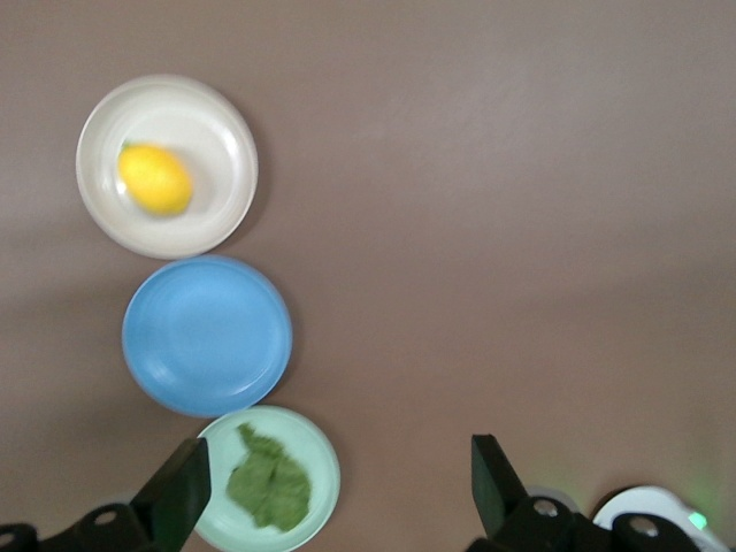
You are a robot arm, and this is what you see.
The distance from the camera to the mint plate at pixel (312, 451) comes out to 0.573 m.
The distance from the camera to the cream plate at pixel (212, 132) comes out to 0.507 m.
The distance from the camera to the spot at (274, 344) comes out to 0.548 m.
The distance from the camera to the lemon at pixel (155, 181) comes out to 0.481 m.
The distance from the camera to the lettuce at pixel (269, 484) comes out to 0.574 m.
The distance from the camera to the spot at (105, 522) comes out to 0.100 m.
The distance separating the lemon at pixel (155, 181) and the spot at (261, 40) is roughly 0.197 m.
